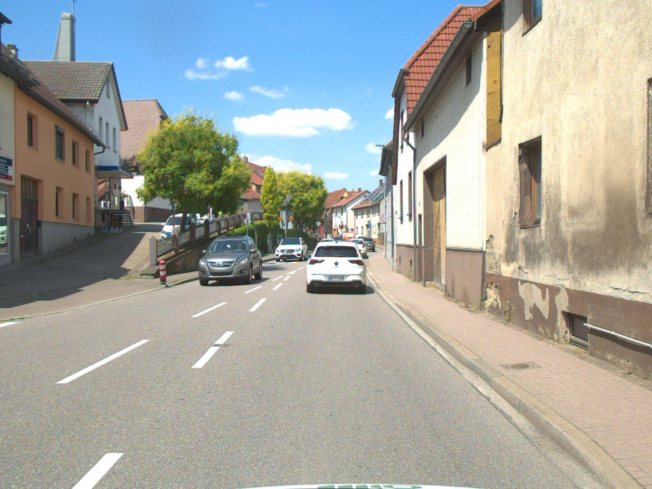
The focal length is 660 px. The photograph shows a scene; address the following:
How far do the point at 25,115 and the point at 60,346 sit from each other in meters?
19.2

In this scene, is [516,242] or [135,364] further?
[516,242]

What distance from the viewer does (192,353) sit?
8.89 m

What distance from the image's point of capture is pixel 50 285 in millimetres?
20569

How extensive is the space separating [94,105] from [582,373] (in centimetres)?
3908

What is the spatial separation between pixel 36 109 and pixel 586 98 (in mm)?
24981

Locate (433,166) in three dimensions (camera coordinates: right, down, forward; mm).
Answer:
(3077, -2139, 18811)

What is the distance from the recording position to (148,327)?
1155 cm

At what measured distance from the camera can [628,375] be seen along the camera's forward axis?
21.1 feet

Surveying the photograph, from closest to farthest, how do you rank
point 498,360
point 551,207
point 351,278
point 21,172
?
point 498,360, point 551,207, point 351,278, point 21,172

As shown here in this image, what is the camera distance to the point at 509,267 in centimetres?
1067

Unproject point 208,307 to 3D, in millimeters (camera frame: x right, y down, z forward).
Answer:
(-2690, 1371, 15112)

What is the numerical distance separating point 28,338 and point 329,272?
9029mm

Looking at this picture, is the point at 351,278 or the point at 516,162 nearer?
the point at 516,162

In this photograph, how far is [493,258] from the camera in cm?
1179

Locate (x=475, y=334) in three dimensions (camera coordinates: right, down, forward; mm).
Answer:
(2250, 1290, 9859)

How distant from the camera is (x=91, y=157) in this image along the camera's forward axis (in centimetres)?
3880

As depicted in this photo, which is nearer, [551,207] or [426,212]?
[551,207]

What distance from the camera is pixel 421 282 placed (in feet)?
70.0

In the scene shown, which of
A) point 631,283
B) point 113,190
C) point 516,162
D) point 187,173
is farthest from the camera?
point 113,190

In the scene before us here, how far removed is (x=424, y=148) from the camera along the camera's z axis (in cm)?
2023

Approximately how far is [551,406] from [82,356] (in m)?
6.08

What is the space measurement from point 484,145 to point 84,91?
34.6 metres
